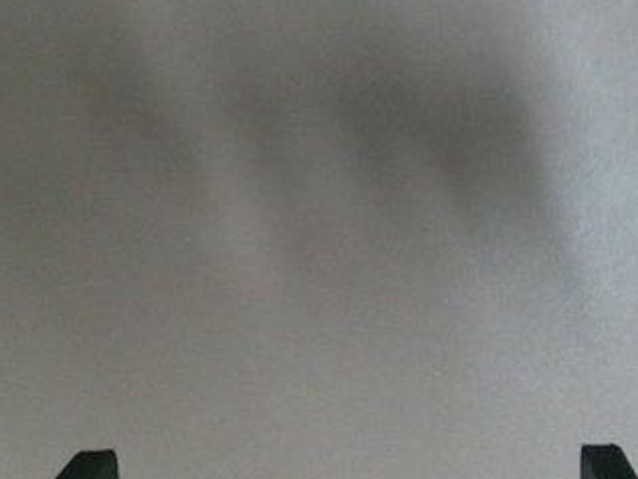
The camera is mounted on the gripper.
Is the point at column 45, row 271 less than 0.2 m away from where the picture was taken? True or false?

false

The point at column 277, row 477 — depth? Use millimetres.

320 mm

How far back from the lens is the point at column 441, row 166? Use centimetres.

28.4 cm

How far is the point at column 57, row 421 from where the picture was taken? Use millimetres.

334 mm

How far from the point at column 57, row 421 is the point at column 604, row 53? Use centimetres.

25.7 cm

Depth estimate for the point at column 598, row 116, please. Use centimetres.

26.8 cm

